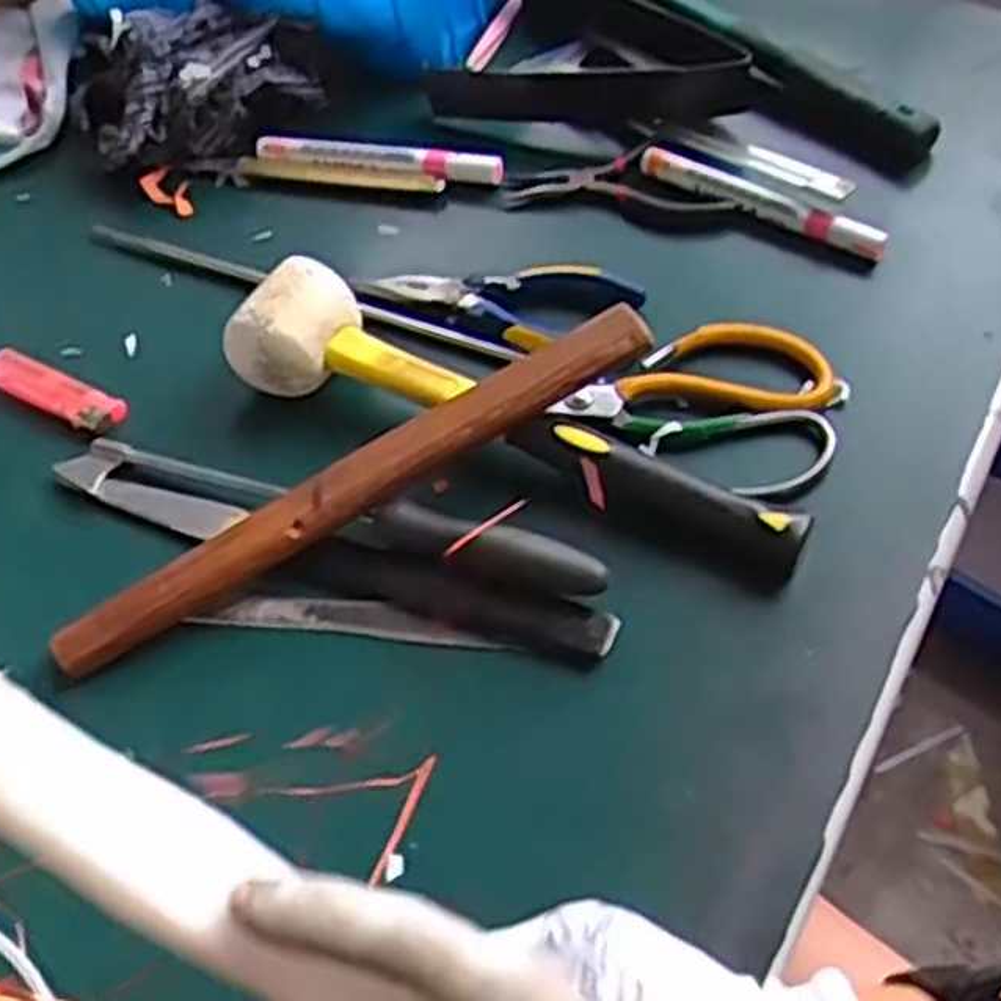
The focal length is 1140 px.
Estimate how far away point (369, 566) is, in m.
0.48
